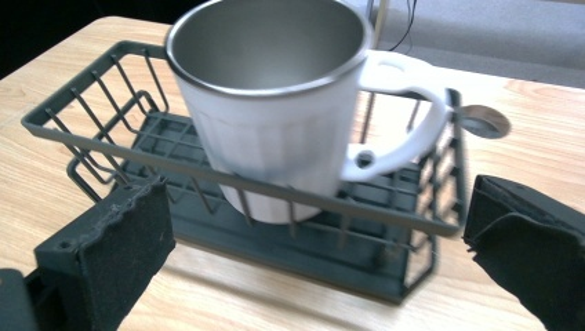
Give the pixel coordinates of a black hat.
No black hat in view, so I can't say.
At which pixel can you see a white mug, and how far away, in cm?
(276, 138), 11.6 centimeters
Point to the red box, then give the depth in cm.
I don't see any red box in this image.
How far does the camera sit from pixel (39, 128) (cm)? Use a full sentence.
The distance from the camera to pixel (39, 128) comes out to 16.1 centimeters.
